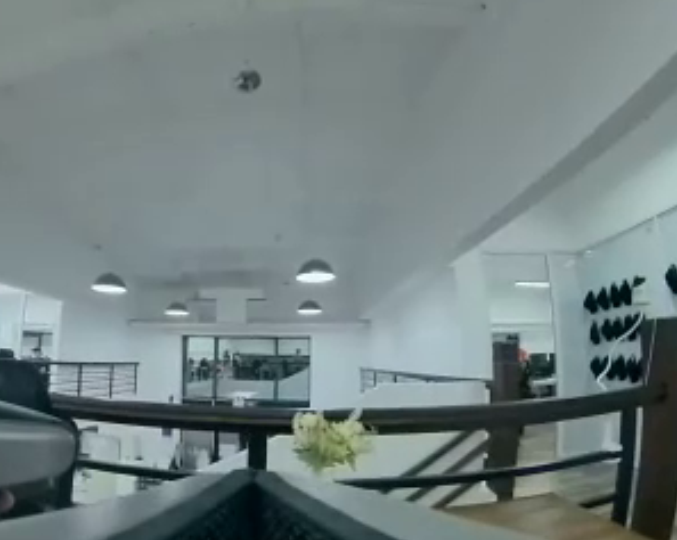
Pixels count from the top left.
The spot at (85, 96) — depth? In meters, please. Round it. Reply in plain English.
The depth of the spot at (85, 96) is 2.41m.
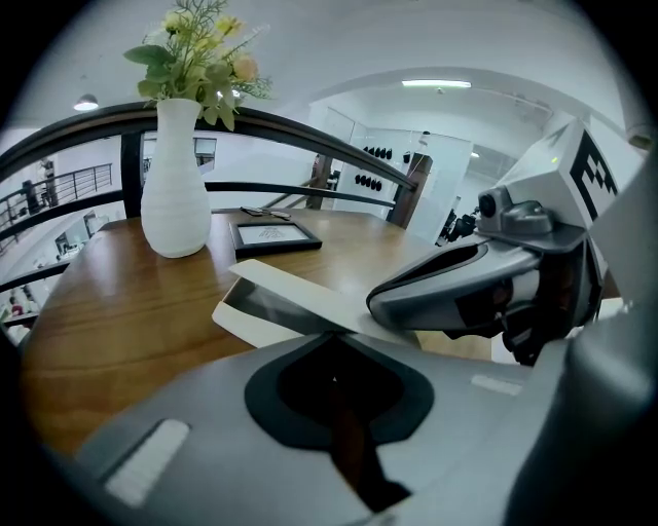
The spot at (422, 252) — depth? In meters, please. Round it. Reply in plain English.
The depth of the spot at (422, 252) is 0.44m.
